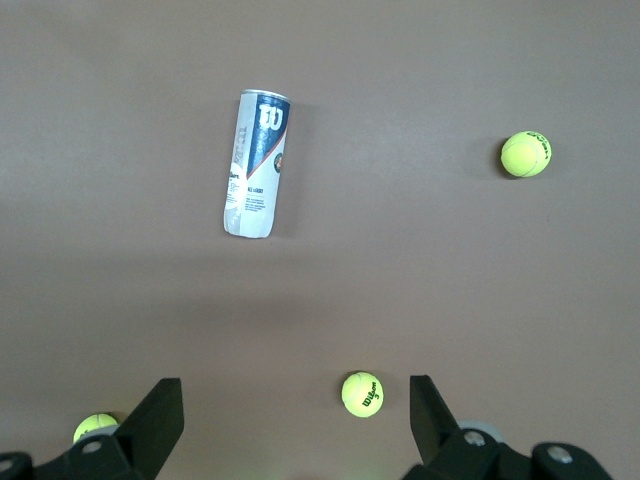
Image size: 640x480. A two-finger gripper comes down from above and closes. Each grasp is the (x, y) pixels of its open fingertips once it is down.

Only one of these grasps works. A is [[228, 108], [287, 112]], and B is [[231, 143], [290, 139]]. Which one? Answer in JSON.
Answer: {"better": "B", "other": "off_balance"}

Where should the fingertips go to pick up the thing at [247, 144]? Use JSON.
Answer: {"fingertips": [[227, 161], [286, 171]]}

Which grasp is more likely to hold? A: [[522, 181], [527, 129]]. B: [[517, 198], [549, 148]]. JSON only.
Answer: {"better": "A", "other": "slips"}

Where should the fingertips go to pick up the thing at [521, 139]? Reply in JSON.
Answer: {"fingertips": [[519, 126], [524, 183]]}

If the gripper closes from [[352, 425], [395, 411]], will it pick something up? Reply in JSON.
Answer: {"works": false, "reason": "misses"}

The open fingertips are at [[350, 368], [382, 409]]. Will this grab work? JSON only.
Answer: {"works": true}

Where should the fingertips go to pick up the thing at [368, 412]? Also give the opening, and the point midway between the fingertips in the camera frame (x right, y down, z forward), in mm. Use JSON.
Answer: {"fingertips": [[336, 393], [388, 389]], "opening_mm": 85, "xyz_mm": [65, 246, 634]}

